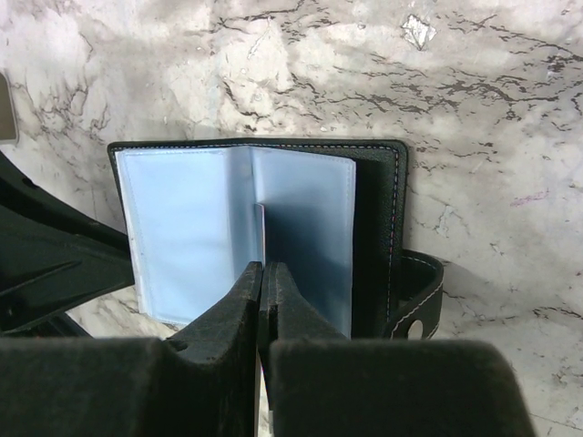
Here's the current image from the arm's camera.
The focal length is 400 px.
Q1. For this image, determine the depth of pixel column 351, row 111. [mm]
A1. roughly 153 mm

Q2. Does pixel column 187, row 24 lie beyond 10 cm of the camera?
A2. yes

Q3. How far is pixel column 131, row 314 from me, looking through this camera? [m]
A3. roughly 0.301 m

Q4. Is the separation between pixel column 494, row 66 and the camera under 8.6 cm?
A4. no

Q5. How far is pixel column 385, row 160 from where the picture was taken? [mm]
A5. roughly 147 mm

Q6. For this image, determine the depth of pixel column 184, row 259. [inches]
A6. roughly 7.9 in

